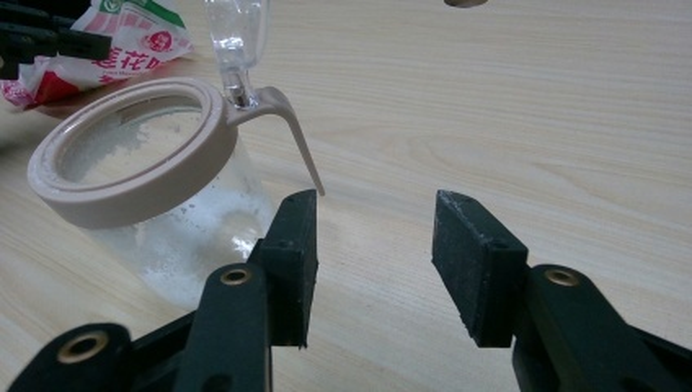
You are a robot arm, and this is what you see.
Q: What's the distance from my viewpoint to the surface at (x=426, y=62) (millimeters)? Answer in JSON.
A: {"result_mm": 325}
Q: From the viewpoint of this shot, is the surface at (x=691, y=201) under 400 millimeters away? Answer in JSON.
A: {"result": true}
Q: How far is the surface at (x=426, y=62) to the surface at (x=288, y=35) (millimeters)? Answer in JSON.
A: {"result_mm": 177}
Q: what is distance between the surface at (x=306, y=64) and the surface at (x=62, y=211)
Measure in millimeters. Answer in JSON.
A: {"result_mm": 273}
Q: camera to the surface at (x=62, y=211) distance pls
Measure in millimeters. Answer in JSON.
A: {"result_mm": 126}
